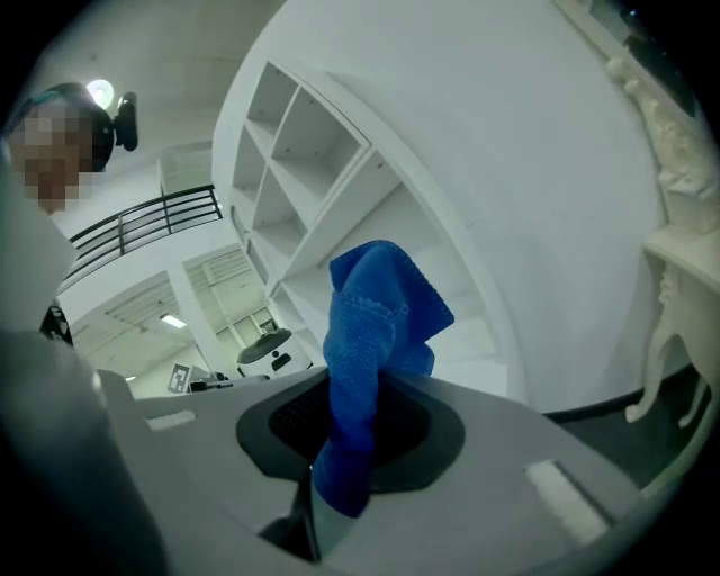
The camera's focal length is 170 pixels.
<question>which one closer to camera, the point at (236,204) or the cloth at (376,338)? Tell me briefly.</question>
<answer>The cloth at (376,338), it seems.</answer>
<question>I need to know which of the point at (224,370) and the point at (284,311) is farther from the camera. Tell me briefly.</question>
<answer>The point at (224,370) is farther.</answer>
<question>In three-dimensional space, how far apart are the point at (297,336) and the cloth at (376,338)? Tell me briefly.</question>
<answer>I'd say 99.7 cm.</answer>
